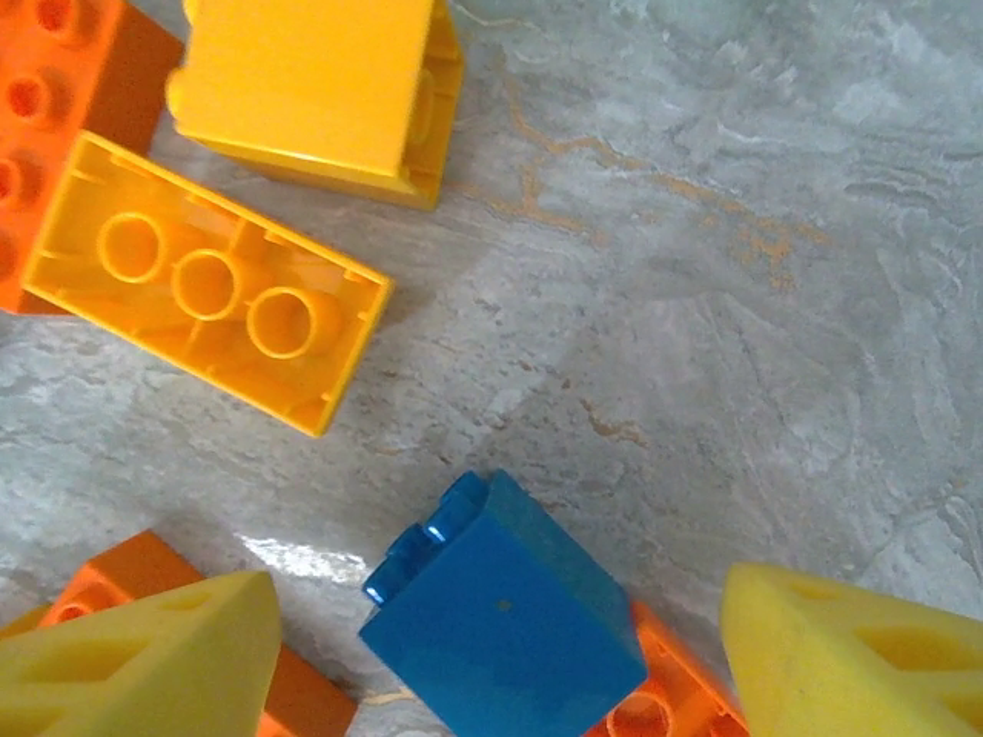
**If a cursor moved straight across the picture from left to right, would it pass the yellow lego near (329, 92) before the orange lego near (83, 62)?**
No.

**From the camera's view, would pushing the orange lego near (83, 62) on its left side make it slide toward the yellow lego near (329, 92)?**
Yes.

